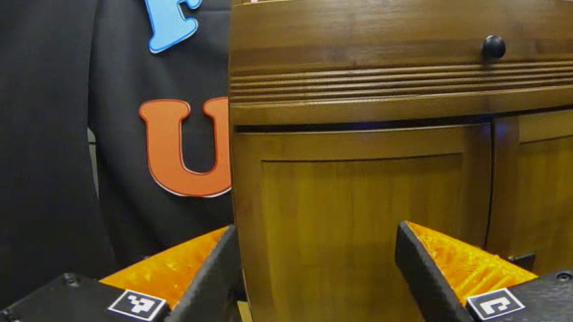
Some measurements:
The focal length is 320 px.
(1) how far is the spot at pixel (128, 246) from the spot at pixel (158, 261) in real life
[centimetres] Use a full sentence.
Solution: The spot at pixel (158, 261) and the spot at pixel (128, 246) are 80.2 cm apart.
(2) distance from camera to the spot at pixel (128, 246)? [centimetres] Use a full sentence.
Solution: Measured from the camera, the spot at pixel (128, 246) is 78.2 cm away.
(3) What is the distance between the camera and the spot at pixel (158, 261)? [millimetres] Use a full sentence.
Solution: Measured from the camera, the spot at pixel (158, 261) is 120 mm away.
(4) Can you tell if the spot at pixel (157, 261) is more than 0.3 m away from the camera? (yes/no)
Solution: No
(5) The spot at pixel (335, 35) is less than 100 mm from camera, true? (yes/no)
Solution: No
